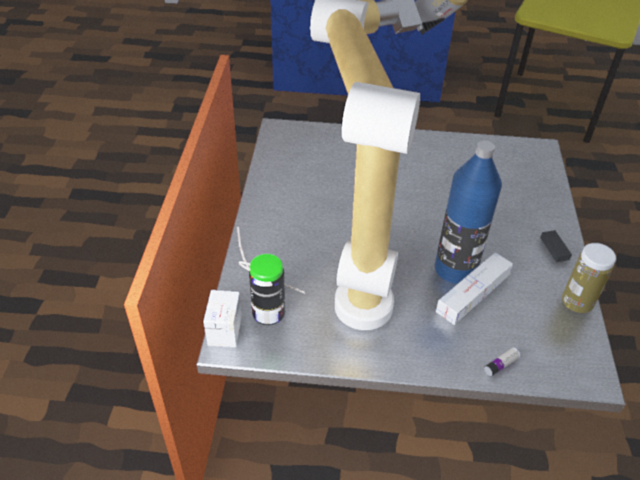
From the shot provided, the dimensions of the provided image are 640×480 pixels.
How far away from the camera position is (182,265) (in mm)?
1338

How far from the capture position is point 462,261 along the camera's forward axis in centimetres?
129.2

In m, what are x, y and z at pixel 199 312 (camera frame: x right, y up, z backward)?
(-0.275, -0.165, -1.525)

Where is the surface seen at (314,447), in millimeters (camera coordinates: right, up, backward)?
(-15, -557, -1794)

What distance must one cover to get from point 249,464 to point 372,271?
844 mm

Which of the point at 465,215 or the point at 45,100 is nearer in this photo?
the point at 465,215

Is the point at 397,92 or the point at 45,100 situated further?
the point at 45,100

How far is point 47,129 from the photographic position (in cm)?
275.7

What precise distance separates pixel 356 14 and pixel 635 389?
139.7cm

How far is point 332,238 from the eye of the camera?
142.1cm

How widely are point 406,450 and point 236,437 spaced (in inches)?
18.08

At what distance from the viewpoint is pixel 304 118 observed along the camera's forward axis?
284.9 centimetres

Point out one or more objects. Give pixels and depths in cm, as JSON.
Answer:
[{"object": "jar", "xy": [588, 277], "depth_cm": 121.9}]

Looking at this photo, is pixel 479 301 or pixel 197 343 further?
pixel 197 343

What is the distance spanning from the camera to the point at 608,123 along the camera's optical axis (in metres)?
2.870

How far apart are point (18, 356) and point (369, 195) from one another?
1.417m

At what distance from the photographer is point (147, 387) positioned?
1.912 meters

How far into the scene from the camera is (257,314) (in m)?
1.235
